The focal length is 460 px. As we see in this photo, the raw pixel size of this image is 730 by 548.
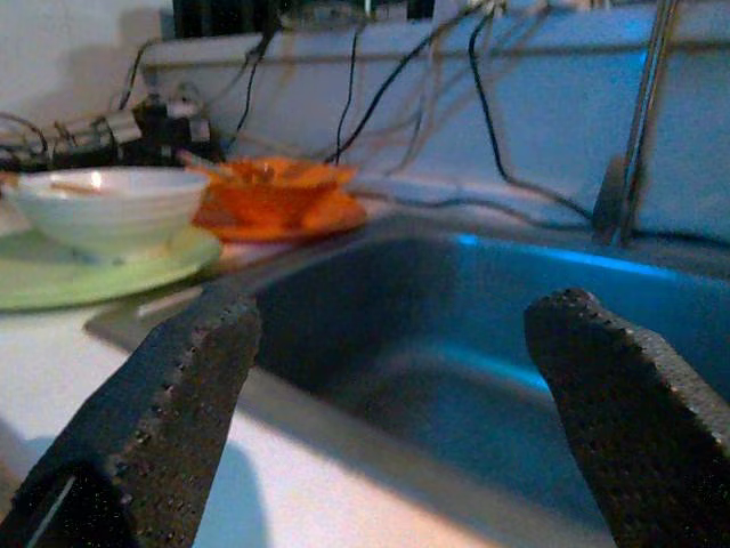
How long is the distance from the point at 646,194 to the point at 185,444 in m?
0.572

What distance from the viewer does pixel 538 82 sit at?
52.4 cm

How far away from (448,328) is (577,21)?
36.4 cm

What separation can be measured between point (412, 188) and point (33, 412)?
20.83 inches

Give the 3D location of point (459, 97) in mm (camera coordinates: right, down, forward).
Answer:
(122, -219, 583)

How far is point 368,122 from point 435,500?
57.7cm

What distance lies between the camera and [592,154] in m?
0.516

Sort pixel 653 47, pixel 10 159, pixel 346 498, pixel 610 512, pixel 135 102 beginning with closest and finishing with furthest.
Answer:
1. pixel 610 512
2. pixel 346 498
3. pixel 653 47
4. pixel 10 159
5. pixel 135 102

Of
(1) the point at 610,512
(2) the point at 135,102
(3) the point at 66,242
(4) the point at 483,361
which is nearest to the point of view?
(1) the point at 610,512

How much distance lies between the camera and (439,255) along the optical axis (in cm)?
54.3

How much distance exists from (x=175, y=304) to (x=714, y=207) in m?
0.539

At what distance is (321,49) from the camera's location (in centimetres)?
66.5

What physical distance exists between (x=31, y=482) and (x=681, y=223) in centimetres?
59.7

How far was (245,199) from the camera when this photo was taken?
1.642 ft

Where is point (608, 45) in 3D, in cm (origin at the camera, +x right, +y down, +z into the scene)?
(25.4, -23.2, 46.9)

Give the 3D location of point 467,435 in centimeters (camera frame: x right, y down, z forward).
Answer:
(10.5, 16.9, 46.3)

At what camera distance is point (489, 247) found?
20.59 inches

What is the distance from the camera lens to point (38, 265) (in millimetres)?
384

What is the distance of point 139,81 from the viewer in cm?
92.3

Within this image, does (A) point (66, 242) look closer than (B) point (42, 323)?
No

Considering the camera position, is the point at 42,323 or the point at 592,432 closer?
the point at 592,432

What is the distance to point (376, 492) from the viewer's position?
178mm

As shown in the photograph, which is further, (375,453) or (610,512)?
(375,453)
